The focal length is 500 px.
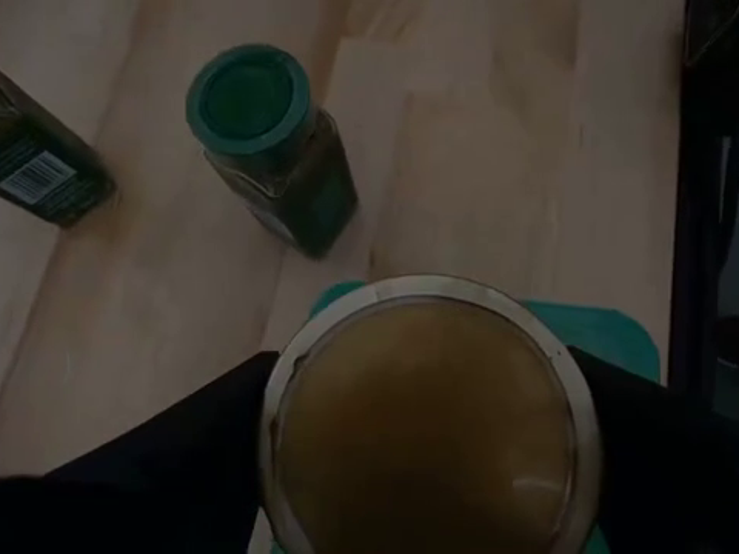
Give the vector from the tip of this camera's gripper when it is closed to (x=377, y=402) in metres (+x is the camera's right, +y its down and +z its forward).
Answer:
(-0.008, 0.001, -0.027)

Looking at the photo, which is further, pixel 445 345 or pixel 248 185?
pixel 248 185

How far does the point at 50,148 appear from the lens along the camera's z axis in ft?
0.80

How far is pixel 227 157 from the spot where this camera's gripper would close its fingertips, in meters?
0.11

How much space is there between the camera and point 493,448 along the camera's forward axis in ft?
0.26

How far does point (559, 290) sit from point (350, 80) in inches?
6.76

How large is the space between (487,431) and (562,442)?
12 mm

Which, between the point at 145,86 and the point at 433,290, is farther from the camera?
the point at 145,86

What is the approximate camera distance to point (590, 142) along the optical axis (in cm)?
27.4

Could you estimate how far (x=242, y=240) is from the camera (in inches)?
11.02

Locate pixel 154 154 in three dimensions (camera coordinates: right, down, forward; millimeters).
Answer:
(-130, -74, 301)

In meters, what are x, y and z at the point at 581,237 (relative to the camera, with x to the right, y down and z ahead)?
(0.111, -0.021, 0.260)

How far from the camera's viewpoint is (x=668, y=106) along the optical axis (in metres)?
0.27

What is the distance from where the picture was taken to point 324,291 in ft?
0.87

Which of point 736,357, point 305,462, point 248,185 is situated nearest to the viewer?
point 305,462

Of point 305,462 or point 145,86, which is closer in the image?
point 305,462

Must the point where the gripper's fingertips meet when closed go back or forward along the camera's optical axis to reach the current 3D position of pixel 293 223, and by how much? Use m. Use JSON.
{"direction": "forward", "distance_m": 0.112}

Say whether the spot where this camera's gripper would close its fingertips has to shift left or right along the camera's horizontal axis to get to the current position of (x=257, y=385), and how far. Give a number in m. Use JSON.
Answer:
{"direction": "left", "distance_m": 0.029}

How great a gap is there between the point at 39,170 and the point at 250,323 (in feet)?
0.43

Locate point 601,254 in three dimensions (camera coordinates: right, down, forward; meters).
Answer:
(0.120, -0.012, 0.257)

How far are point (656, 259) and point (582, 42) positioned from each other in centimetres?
13.5

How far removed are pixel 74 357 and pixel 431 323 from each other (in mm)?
257

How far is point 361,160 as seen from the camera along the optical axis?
0.29 metres

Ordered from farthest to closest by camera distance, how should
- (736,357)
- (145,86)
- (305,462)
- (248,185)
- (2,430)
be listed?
(145,86)
(2,430)
(736,357)
(248,185)
(305,462)

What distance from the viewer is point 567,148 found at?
27.4cm

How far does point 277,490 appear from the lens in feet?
0.27

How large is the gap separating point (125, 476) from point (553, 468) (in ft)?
0.20
